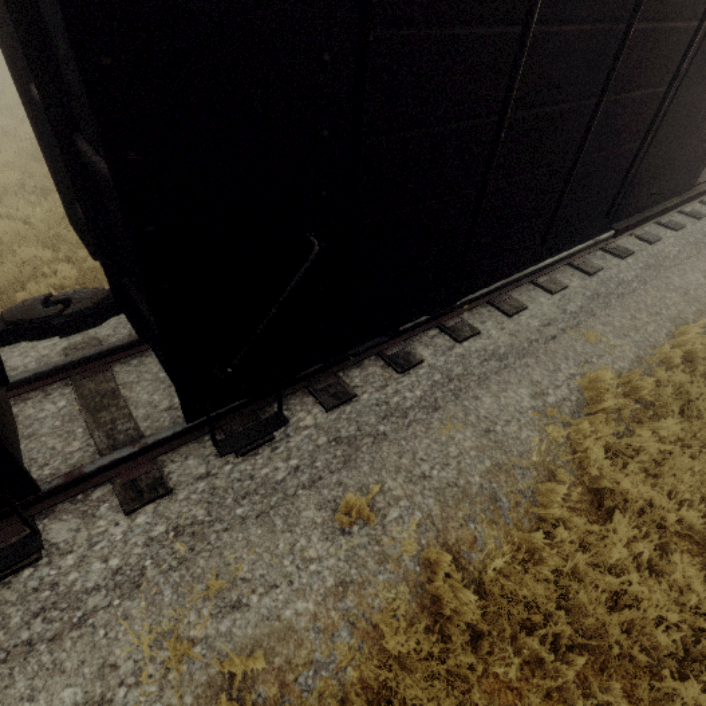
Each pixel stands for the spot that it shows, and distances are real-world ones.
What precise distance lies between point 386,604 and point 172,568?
1.79 metres

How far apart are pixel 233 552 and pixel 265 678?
92cm

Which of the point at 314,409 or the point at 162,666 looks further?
the point at 314,409

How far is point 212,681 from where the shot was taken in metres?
2.95

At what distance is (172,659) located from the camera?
2.84 m

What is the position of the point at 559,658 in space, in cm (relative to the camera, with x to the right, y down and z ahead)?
(172, 256, 362)

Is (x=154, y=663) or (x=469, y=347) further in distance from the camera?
(x=469, y=347)

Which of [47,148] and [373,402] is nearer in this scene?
[47,148]

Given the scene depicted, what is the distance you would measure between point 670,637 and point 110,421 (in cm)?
540

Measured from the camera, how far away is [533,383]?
5350 mm

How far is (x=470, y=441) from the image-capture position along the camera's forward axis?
462 cm

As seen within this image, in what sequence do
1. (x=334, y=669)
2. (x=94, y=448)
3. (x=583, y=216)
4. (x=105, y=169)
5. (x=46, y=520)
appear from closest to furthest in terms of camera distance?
(x=105, y=169), (x=334, y=669), (x=46, y=520), (x=94, y=448), (x=583, y=216)

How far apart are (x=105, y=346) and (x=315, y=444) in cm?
266

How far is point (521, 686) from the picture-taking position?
135 inches

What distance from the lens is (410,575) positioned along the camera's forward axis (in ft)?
12.2

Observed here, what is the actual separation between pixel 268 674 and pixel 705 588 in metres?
3.73

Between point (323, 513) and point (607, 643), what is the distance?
2442 mm

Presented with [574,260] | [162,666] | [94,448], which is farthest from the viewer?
[574,260]

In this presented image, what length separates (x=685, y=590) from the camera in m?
3.79

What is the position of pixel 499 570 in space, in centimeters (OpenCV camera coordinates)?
(135, 202, 400)

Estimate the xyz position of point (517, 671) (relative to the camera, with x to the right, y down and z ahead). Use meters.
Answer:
(1.35, 2.63, 3.55)

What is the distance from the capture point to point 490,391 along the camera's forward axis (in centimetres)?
520

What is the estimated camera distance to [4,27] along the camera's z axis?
298 centimetres
